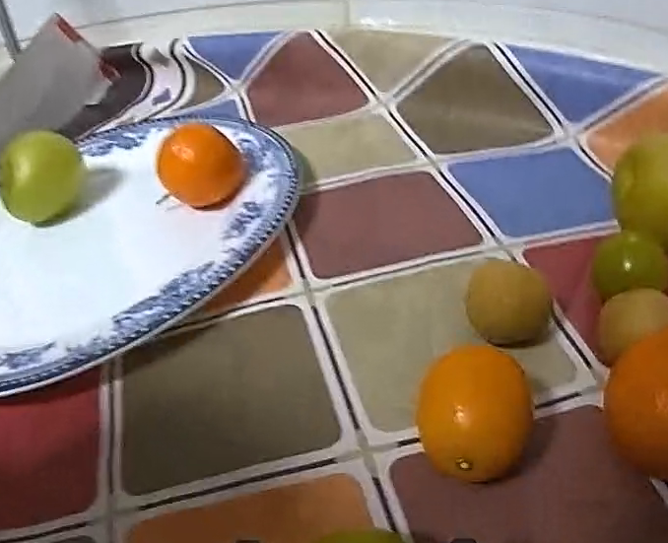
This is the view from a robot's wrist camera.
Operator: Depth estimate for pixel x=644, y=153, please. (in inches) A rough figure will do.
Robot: The camera is 8 in from pixel x=644, y=153.
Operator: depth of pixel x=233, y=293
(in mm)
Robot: Close to 230 mm.
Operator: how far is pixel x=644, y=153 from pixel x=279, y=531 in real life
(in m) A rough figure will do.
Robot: It's about 0.18 m.
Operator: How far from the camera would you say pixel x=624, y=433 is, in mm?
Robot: Roughly 140 mm.
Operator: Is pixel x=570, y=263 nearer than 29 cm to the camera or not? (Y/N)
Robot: Y
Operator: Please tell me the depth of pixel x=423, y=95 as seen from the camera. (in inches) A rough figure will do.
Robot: 13 in, roughly.
